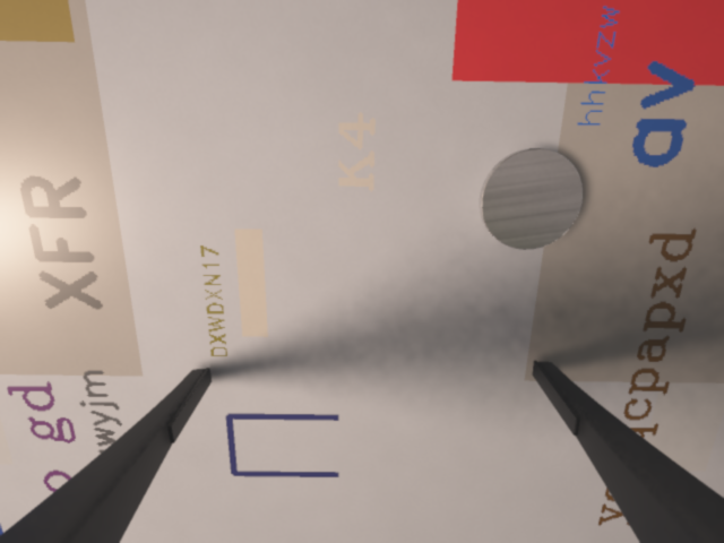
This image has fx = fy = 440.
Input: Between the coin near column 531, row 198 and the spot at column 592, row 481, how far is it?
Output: 8.1 cm
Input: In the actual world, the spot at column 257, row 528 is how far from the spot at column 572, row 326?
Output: 10.1 cm
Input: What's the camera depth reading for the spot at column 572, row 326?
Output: 10.5 cm
